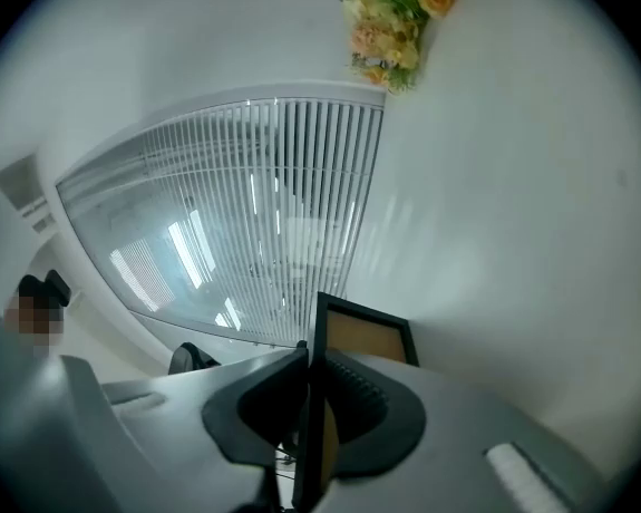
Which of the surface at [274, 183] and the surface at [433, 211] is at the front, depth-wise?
the surface at [433, 211]
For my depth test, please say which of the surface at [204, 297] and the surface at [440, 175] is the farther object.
the surface at [204, 297]
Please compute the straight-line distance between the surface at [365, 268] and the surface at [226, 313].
75.2 centimeters
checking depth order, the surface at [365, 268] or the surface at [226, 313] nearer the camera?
the surface at [365, 268]
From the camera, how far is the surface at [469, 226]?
10.1 centimeters
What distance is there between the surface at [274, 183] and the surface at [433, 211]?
37.7 centimeters
